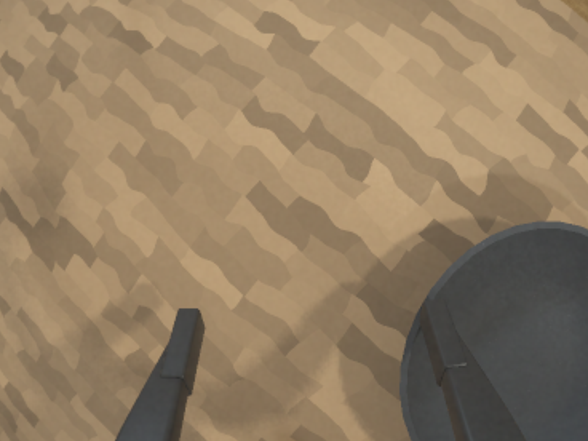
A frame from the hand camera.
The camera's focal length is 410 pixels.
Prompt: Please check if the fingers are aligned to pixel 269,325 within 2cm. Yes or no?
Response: no

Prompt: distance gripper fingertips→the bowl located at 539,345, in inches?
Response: about 4.5in

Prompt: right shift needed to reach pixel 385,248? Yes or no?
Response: yes

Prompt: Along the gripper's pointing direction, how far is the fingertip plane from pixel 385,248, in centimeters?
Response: about 4.2cm

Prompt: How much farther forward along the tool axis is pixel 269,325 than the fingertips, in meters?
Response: about 0.026m

